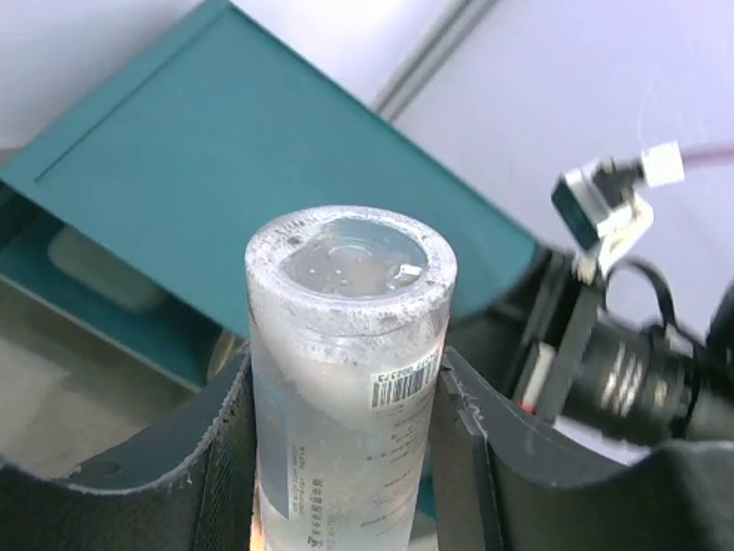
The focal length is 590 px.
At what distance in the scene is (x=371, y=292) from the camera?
11.6 cm

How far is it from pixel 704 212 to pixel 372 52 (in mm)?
368

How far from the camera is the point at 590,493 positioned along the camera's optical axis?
5.1cm

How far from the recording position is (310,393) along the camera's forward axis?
0.114 metres

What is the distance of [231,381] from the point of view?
0.390ft

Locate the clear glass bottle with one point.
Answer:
(343, 376)

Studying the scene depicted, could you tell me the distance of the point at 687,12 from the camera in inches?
20.08

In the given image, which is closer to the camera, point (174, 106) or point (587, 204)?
point (587, 204)

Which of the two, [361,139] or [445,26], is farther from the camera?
[445,26]

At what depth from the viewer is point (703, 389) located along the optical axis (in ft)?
0.873

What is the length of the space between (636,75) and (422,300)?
1.769 ft

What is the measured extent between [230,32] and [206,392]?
357 millimetres

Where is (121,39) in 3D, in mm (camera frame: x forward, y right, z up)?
(423, -178, 171)

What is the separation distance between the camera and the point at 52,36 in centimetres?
39.0

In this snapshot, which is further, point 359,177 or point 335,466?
point 359,177

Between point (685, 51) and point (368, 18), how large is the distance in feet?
0.956

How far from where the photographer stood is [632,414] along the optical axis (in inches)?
10.68

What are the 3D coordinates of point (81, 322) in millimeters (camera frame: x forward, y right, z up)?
(321, -158, -26)
